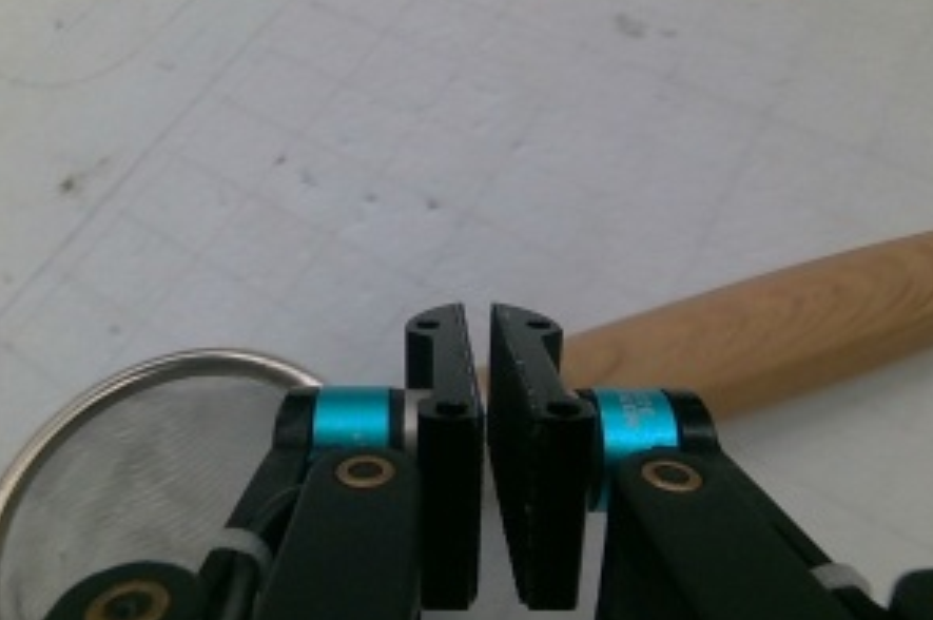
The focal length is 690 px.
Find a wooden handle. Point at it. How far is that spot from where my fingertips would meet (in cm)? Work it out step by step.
Where the fingertips would meet: at (474, 370), depth ≈ 11.2 cm
Wooden handle: at (833, 311), depth ≈ 12.2 cm
Ahead = object depth - fingertip depth = 12.2 - 11.2 = 1.0 cm
Right of the fingertips ≈ 6.5 cm
Down from the fingertips ≈ -1.0 cm
Distance = sqrt(ahead^2 + right^2 + down^2) = sqrt(1.0^2 + 6.5^2 + (-1.0)^2) = 6.7 cm
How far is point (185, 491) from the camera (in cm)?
13.0
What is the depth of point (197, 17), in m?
0.187
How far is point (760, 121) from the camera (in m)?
0.159
